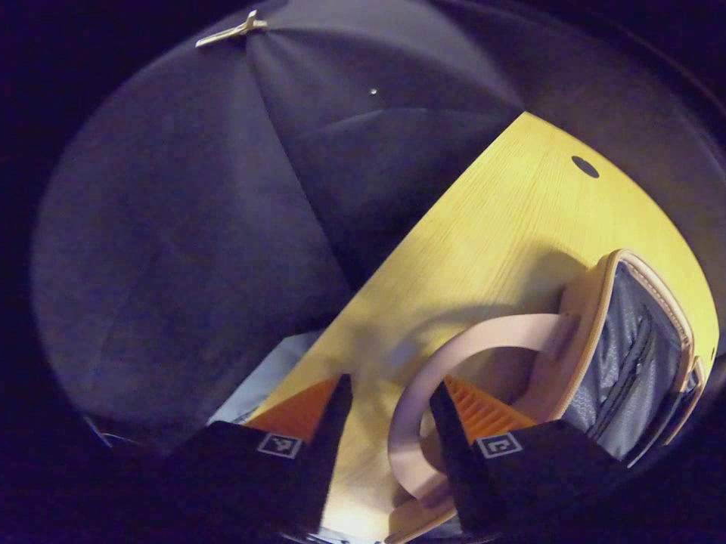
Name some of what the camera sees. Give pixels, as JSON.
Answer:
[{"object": "suitcase", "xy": [589, 311]}]

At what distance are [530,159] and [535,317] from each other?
231 mm

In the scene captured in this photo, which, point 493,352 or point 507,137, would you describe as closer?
point 493,352

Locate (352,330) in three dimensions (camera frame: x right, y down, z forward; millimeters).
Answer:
(-7, 44, 159)

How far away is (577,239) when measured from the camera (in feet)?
0.530

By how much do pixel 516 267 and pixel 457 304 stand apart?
60 mm

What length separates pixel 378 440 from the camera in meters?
0.125

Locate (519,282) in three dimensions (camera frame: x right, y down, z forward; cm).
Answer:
(11.6, 0.8, 15.6)

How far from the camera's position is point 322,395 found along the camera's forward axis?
0.352ft

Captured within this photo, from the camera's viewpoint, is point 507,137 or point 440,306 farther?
point 507,137

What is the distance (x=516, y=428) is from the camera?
0.199 ft

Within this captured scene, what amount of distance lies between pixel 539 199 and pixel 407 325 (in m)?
0.190

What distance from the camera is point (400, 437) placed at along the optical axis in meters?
0.096

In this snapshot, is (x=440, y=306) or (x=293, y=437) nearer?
(x=293, y=437)

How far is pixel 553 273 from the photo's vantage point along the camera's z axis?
0.504 feet

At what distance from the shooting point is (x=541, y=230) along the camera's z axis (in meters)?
0.171

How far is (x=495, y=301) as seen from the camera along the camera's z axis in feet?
0.502

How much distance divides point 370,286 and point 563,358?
136 millimetres
